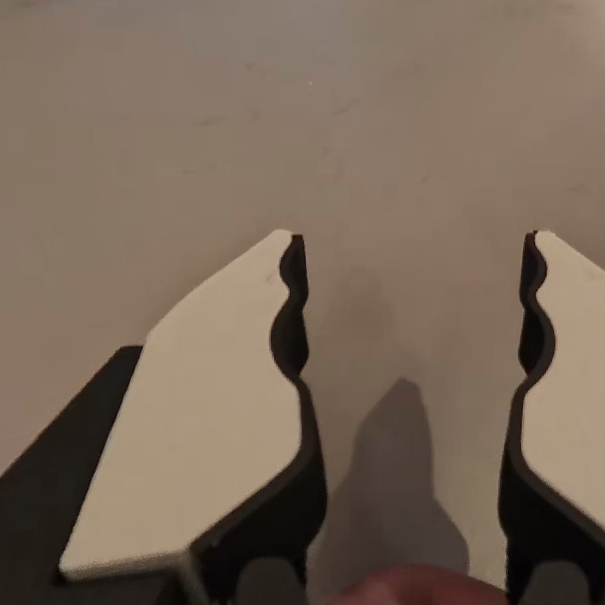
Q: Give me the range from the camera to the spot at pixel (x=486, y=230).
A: 22.0 centimetres.
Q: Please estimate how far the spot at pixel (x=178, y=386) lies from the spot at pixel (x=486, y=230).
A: 16.7 centimetres.
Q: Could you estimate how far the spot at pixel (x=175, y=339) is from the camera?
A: 9.8 centimetres.
